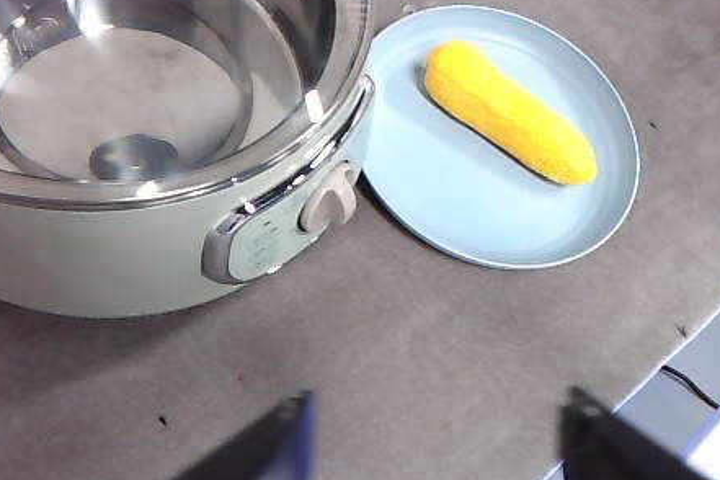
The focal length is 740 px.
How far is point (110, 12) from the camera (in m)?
0.409
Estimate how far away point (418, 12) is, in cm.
53.4
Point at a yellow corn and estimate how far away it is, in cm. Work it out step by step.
Pixel: (508, 111)
Opposite edges: (430, 53), (589, 181)
Size in the image = sqrt((589 - 430)^2 + (181 - 53)^2) = 204 px
Physical size: about 13.5 cm
Depth = focal length * physical size / size in the image = 740 * 13.5 / 204 = 49.0 cm
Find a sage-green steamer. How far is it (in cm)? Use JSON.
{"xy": [102, 255], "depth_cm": 31.5}
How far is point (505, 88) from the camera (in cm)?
48.7
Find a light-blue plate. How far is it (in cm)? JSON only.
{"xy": [577, 214], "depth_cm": 49.5}
